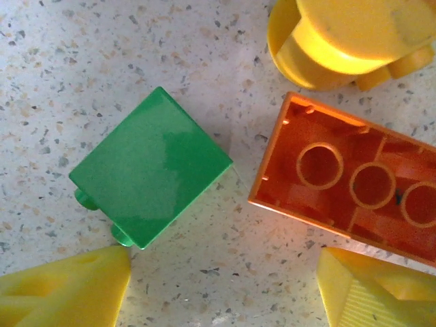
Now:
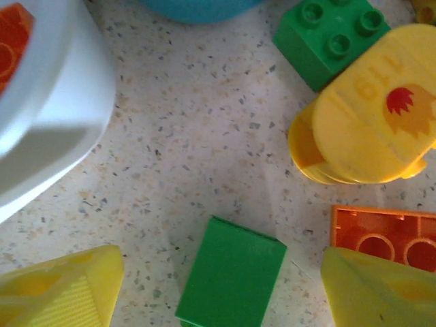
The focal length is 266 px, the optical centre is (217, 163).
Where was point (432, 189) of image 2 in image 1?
[426, 128]
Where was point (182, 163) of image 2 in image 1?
[129, 13]
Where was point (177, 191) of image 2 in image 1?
[115, 45]
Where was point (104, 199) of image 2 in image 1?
[21, 32]
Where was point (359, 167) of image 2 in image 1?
[341, 33]
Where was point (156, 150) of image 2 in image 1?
out of view
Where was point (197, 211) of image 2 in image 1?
[134, 77]
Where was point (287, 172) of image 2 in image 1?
[256, 59]
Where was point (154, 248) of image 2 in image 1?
[72, 108]
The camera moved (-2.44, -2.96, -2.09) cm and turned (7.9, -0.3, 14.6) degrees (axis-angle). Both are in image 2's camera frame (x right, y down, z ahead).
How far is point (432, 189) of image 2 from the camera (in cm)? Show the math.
In image 1: (426, 128)
Lens distortion: small
Corrected for the turn = (426, 128) rotated by (-7.9, 0.3, -14.6) degrees = (413, 114)
Shift in y = 114 − 189 = -75 px
Pixels from centre = 114 − 163 = -49 px
Depth = (focal length × move down − pixels from centre × move ahead) / shift = (266 × (-2.96) − (-49) × (-2.09)) / (-75) = (-787.36 − 102.41) / (-75) = -889.77 / (-75) = 11.9 cm
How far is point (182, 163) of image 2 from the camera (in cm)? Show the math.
In image 1: (129, 13)
Lens distortion: small
Corrected for the turn = (129, 13) rotated by (-7.9, 0.3, -14.6) degrees = (107, 82)
Shift in y = 82 − 163 = -81 px
Pixels from centre = 82 − 163 = -81 px
Depth = (focal length × move down − pixels from centre × move ahead) / shift = (266 × (-2.96) − (-81) × (-2.09)) / (-81) = (-787.36 − 169.29) / (-81) = -956.65 / (-81) = 11.8 cm
